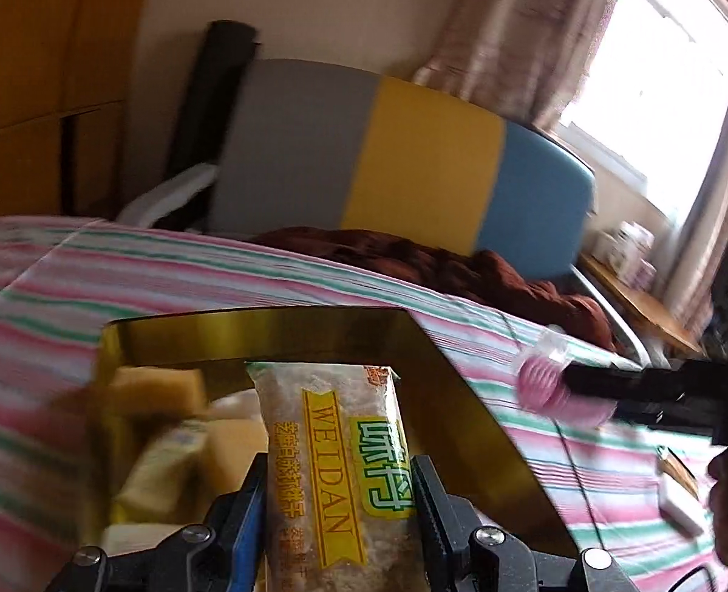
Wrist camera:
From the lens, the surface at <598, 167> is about 128.3 centimeters away.
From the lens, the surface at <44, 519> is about 13.7 centimeters away.
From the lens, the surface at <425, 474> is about 9.9 centimeters away.
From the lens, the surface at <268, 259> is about 49.8 centimeters away.
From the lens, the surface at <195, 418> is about 21.3 centimeters away.
